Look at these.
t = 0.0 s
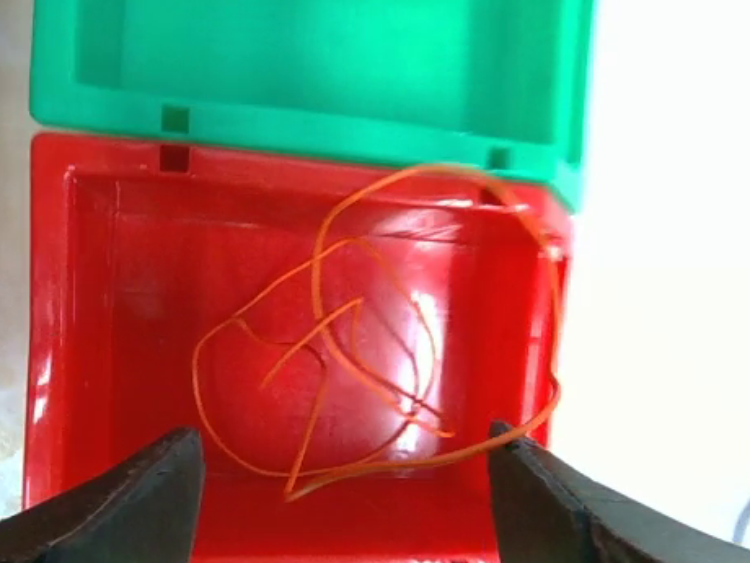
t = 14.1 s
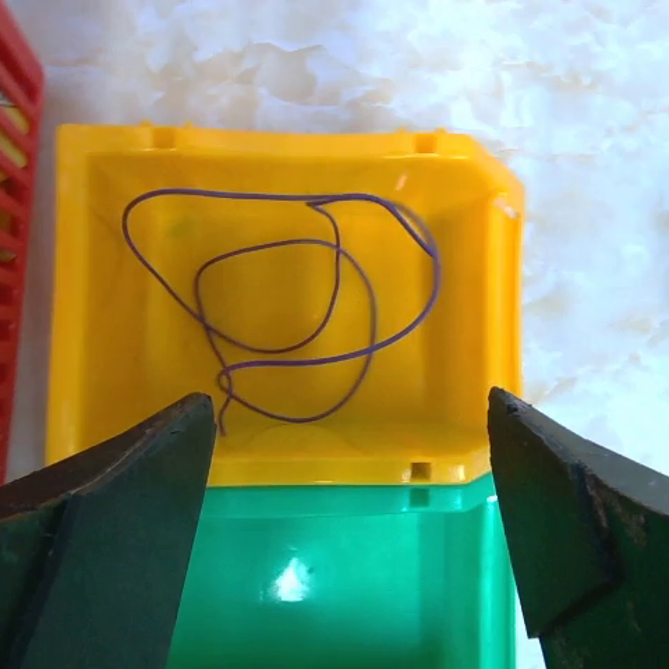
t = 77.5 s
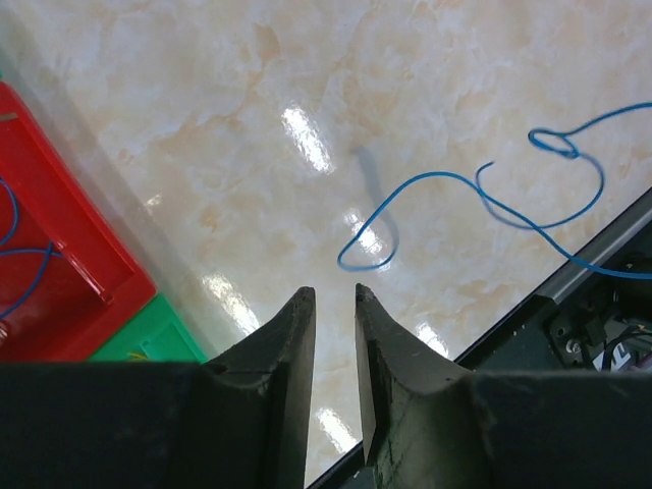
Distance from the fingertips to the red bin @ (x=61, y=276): 17 cm.
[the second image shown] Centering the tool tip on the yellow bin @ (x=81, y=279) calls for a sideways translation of 9 cm to the left.
